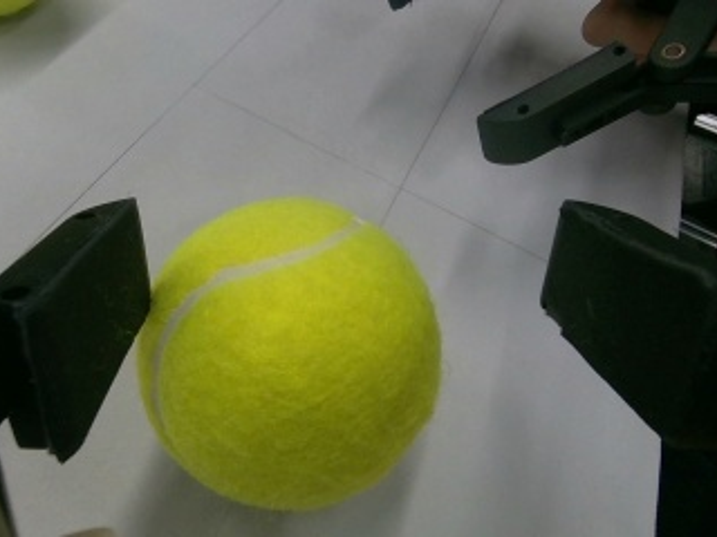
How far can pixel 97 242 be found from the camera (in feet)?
0.243

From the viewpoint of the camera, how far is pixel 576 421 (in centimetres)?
15.8

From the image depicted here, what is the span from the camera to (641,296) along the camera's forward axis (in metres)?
0.081

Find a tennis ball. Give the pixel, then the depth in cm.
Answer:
[290,354], 7.3 cm

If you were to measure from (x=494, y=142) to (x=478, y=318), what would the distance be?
0.058m

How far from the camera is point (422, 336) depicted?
0.277 feet

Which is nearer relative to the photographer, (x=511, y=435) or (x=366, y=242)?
(x=366, y=242)

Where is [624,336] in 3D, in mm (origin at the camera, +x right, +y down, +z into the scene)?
(44, 11, 84)

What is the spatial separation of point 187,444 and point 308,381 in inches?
1.26

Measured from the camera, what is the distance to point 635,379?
8.3 centimetres

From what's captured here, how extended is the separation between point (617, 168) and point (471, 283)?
4.07 inches

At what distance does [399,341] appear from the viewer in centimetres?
8.0

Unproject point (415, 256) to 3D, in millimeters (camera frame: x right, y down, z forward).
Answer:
(20, -4, 176)

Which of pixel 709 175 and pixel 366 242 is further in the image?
pixel 709 175

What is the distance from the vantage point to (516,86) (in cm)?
24.1

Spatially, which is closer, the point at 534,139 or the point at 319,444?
the point at 319,444

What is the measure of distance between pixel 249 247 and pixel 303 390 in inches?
1.00

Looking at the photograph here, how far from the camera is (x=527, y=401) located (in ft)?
0.517
